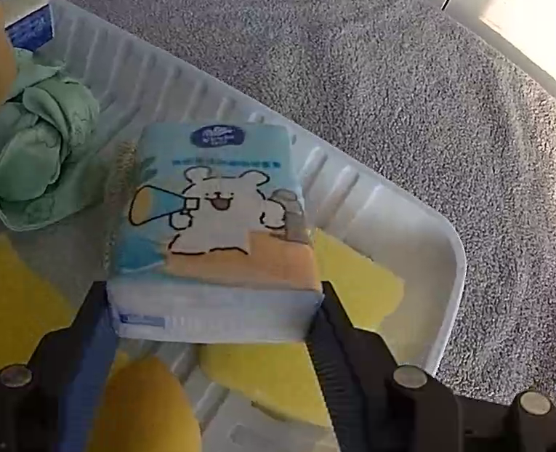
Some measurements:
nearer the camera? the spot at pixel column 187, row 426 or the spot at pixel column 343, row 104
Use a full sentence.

Of the spot at pixel column 187, row 426 and the spot at pixel column 343, row 104, the lower depth value goes to the spot at pixel column 187, row 426.

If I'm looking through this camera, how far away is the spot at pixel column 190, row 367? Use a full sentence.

From the lens, the spot at pixel column 190, row 367 is about 15.8 cm away.

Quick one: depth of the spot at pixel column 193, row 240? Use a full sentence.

The spot at pixel column 193, row 240 sits 11.0 cm from the camera.

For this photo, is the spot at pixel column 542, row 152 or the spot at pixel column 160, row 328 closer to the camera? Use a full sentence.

Between the spot at pixel column 542, row 152 and the spot at pixel column 160, row 328, the one that comes first in depth is the spot at pixel column 160, row 328.

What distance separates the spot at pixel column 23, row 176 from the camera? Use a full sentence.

The depth of the spot at pixel column 23, row 176 is 14.6 cm.

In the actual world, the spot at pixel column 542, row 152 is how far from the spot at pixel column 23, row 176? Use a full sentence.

distance from the spot at pixel column 542, row 152 to the spot at pixel column 23, row 176 is roughly 31.8 cm

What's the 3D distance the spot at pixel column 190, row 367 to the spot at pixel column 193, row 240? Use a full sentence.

distance from the spot at pixel column 190, row 367 to the spot at pixel column 193, row 240 is roughly 6.9 cm

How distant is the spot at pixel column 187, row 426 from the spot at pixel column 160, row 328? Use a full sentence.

The segment joining the spot at pixel column 160, row 328 and the spot at pixel column 187, row 426 has a length of 3.7 cm.

